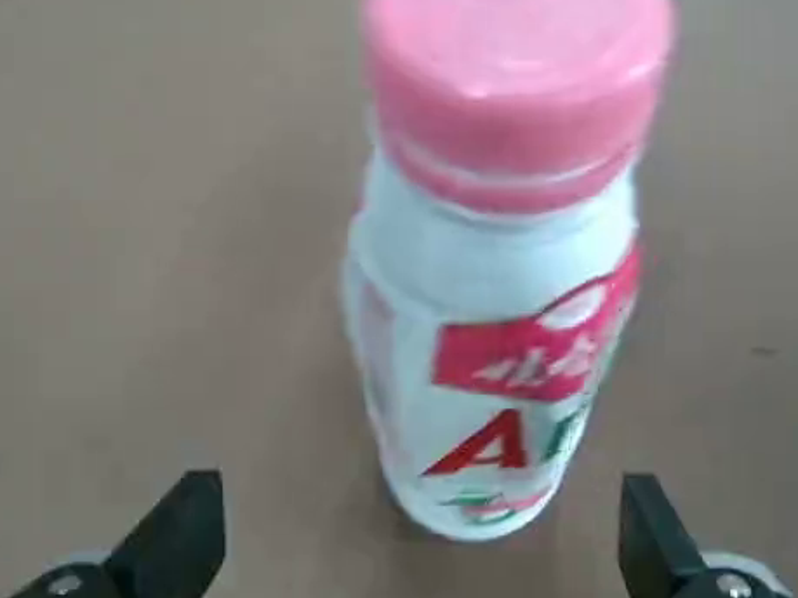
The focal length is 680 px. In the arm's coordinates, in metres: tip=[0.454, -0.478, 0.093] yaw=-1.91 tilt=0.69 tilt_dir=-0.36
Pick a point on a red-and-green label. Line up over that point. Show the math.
Red-and-green label: pixel (503, 362)
Going straight down, the gripper lands at: (438, 554)
Error right in the picture ≈ 0.016 m
Error up in the picture ≈ 0.009 m
Picture right, in the arm's axes = (cos(yaw), sin(yaw)) = (cos(-1.91), sin(-1.91)) = (-0.333, -0.943)
Picture up, in the arm's axes = (-sin(yaw), cos(yaw)) = (0.943, -0.333)
Move = error right * picture right + error up * picture up = 0.016 * (-0.333, -0.943) + 0.009 * (0.943, -0.333) = (0.003, -0.018) m
Target = tip + move = (0.454, -0.478) + (0.003, -0.018) = (0.457, -0.496) m
Length of the move = sqrt(0.003^2 + (-0.018)^2) = 0.018 m
Already lined up (within 0.02 m)? 0.018 < 0.02, so yes
